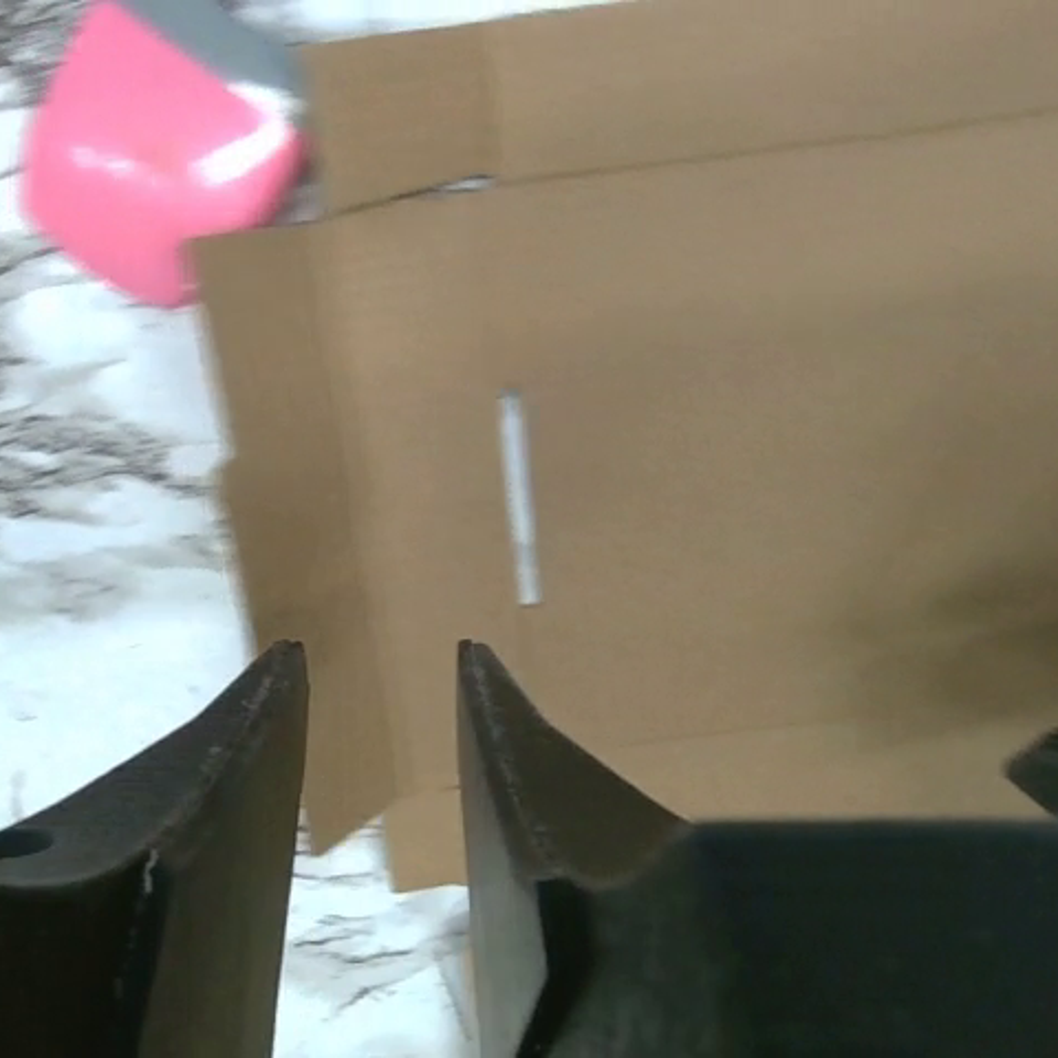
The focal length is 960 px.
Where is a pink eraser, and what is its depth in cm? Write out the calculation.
Location: (159, 166)
Endpoints: (45, 101), (257, 224)
Size in pixels = sqrt((257 - 45)^2 + (224 - 101)^2) = 245 px
Real size: about 4.1 cm
Distance from the camera = focal length * real size / size in pixels = 960 * 4.1 / 245 = 16.1 cm
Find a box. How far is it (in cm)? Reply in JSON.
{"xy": [880, 281], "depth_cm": 19.5}
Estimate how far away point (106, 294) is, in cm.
19.3
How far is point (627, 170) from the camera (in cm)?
18.8
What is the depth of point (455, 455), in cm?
20.5
